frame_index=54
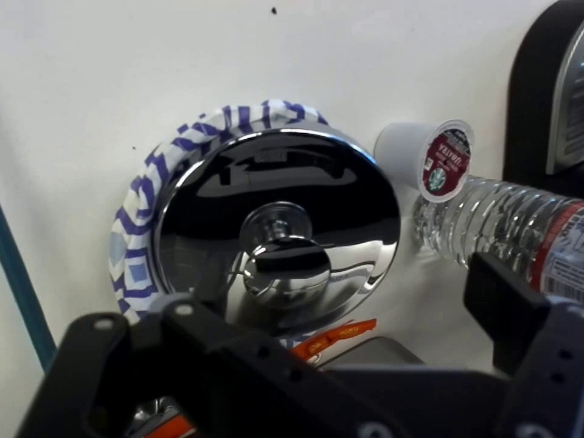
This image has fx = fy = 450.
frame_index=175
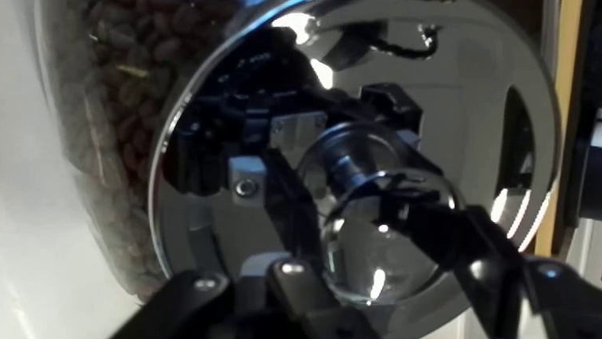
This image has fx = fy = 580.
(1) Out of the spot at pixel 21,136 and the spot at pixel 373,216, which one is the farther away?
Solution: The spot at pixel 21,136
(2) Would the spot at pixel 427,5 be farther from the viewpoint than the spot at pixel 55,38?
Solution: No
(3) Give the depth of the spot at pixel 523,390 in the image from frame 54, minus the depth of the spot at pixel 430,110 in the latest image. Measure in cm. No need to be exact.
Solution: -11 cm
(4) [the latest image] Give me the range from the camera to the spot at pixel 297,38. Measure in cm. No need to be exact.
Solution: 17 cm
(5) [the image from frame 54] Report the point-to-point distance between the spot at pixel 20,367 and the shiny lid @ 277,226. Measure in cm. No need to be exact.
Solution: 16 cm
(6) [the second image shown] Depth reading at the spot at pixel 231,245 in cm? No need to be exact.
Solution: 19 cm
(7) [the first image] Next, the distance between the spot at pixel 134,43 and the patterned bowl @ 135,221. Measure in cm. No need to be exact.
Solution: 9 cm
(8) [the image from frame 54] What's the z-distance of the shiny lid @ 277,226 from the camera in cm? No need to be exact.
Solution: 21 cm
